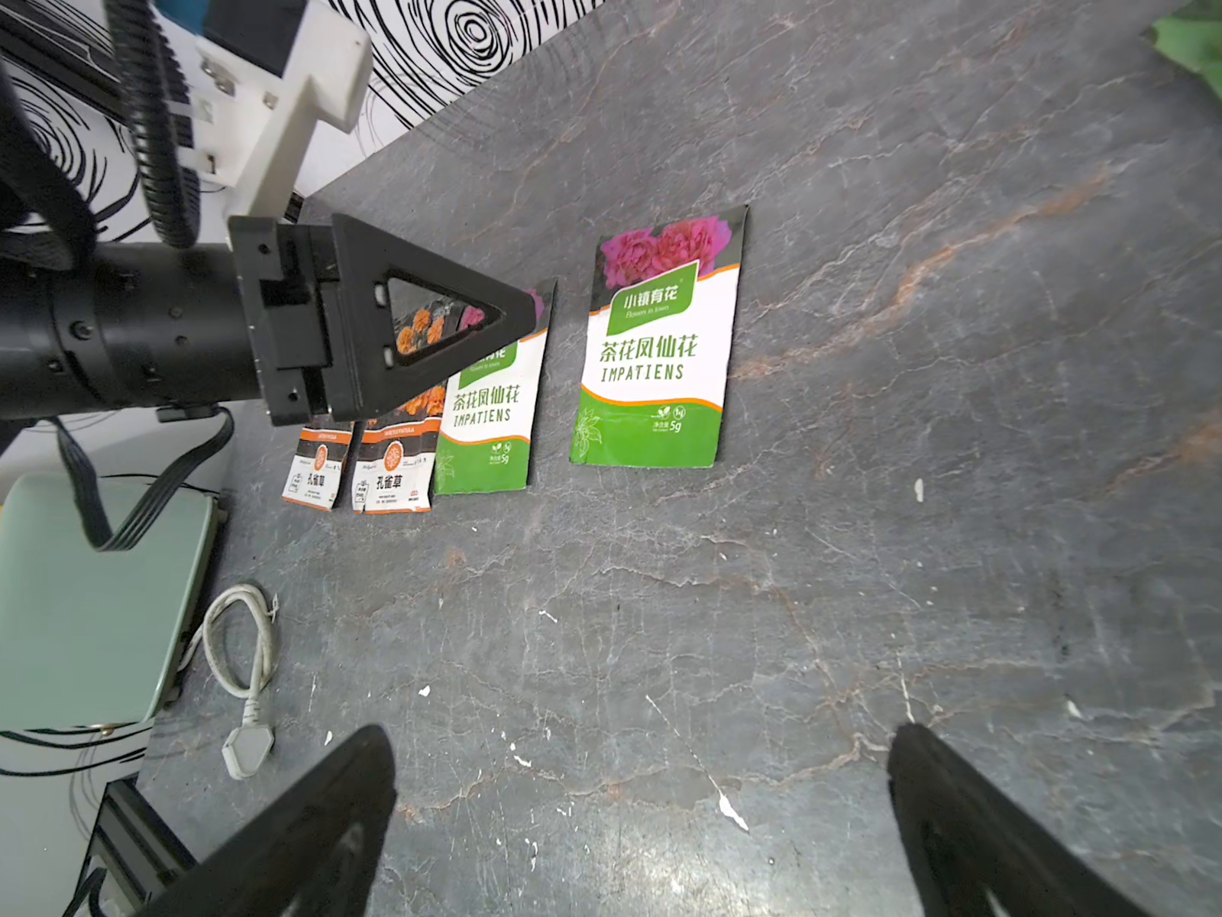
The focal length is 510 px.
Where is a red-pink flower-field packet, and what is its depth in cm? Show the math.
Pixel: (667, 272)
Endpoints: (642, 466), (673, 222)
Span in the image = sqrt((673 - 642)**2 + (466 - 222)**2) = 246 px
Actual span ~ 14.4 cm
Depth = focal length * actual span / span in the image = 510 * 14.4 / 246 = 29.9 cm
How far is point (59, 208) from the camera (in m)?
0.157
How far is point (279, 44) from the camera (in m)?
0.180
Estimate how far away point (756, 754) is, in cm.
22.0
